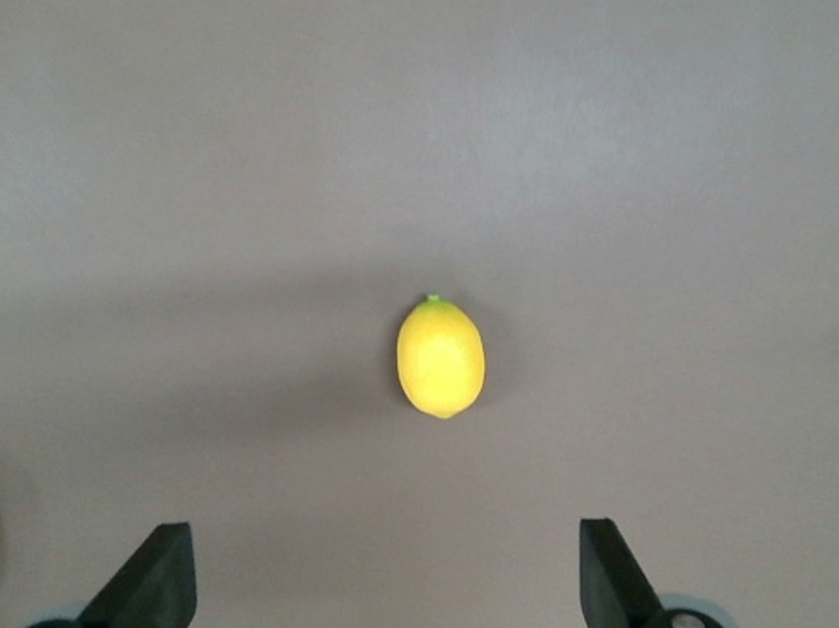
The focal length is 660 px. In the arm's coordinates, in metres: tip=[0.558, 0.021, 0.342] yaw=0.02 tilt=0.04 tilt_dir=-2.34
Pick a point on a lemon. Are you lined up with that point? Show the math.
Lemon: at (440, 352)
Spot straight below the gripper: (423, 314)
Gap right in the picture: about 0.012 m
Gap up in the picture: about -0.024 m
Picture right, in the arm's axes = (cos(yaw), sin(yaw)) = (cos(0.02), sin(0.02)) = (1.000, 0.020)
Picture up, in the arm's axes = (-sin(yaw), cos(yaw)) = (-0.020, 1.000)
Move = gap right * picture right + gap up * picture up = 0.012 * (1.000, 0.020) + (-0.024) * (-0.020, 1.000) = (0.012, -0.024) m
Goal = tip + move = (0.558, 0.021) + (0.012, -0.024) = (0.570, -0.003) m
Length of the move = sqrt(0.012^2 + (-0.024)^2) = 0.027 m
Lined up (within 0.02 m)? 0.027 >= 0.02, so no
